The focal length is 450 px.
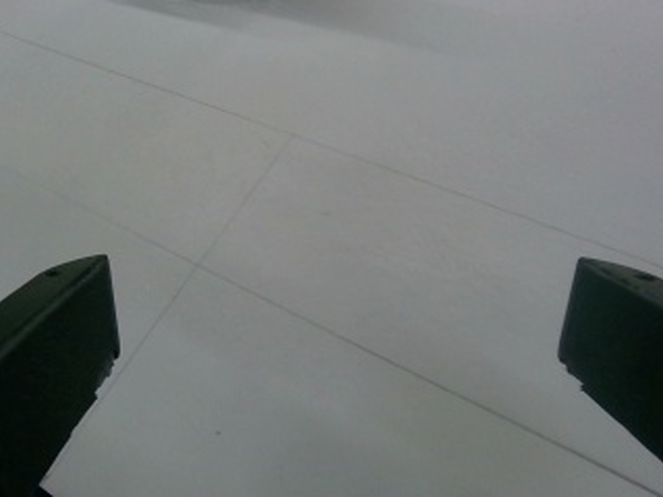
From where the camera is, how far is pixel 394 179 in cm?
23.7

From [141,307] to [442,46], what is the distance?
23.5 cm

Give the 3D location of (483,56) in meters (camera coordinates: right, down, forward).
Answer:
(0.092, -0.116, 0.280)

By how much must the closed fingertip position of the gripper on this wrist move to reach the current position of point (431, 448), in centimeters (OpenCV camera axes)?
(3.8, 7.0, 6.1)

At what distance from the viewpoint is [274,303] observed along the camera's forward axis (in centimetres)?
20.4

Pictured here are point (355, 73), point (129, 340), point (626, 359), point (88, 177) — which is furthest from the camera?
point (355, 73)

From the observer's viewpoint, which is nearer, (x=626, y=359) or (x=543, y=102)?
(x=626, y=359)

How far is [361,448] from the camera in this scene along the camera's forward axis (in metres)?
0.174

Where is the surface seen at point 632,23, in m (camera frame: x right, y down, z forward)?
(0.184, -0.138, 0.291)

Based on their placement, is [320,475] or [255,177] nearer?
[320,475]

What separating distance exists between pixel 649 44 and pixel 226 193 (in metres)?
0.264

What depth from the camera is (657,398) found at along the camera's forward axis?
76 mm

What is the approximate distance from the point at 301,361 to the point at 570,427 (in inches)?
4.17

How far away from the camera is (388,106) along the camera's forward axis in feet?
0.859

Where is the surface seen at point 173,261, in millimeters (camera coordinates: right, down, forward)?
(-78, 7, 215)

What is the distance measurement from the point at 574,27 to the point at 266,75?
0.194 metres

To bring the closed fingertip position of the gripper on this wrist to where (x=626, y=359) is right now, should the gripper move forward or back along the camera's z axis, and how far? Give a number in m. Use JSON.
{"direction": "back", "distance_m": 0.031}

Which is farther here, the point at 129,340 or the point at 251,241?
the point at 251,241

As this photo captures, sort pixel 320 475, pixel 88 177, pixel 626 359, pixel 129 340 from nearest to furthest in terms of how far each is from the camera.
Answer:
pixel 626 359 < pixel 320 475 < pixel 129 340 < pixel 88 177

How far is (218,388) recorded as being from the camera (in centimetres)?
18.5

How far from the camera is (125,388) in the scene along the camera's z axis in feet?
0.607

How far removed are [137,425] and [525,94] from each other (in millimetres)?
262

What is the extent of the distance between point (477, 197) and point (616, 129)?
0.089 meters

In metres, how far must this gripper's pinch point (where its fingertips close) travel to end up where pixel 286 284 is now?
0.098

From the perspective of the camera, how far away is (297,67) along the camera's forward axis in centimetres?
28.0

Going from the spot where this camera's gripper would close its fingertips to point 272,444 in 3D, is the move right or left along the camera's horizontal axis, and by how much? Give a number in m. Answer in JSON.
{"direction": "left", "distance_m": 0.023}

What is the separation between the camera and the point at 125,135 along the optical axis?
0.843 feet
